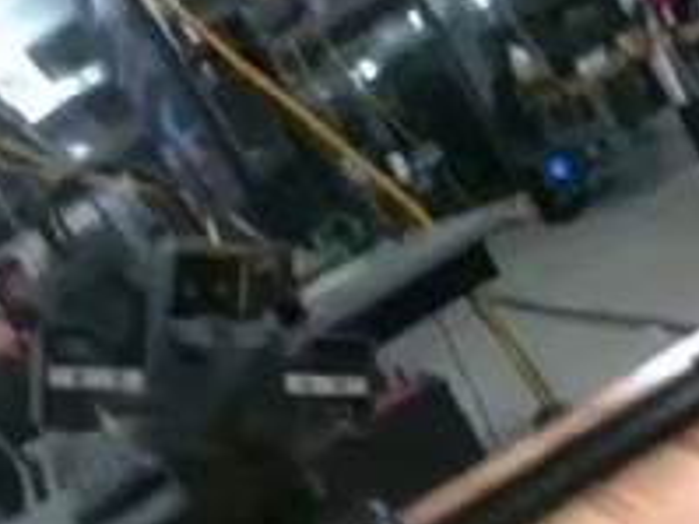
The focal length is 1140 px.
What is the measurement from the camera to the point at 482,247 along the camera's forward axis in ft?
4.150

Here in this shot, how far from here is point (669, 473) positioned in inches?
28.29

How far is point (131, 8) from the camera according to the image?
1.214 m

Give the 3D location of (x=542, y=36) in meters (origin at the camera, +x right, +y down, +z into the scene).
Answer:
(0.986, -1.138, 6.053)

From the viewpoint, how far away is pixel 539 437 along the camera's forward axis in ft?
2.978

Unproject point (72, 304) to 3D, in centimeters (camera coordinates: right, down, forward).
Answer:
(-15.8, 2.5, 64.5)

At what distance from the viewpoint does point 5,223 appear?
17.835 feet

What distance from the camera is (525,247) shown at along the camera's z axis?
7039 mm

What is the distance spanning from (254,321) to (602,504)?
269mm

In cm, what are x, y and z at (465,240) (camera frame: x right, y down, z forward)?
(12.5, -2.0, 125.3)

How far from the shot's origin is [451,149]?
240.95 inches

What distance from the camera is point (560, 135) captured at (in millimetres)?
6238

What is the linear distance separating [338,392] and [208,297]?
0.294ft

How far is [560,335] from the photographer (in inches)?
191.55

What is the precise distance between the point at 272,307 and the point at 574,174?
5.895m
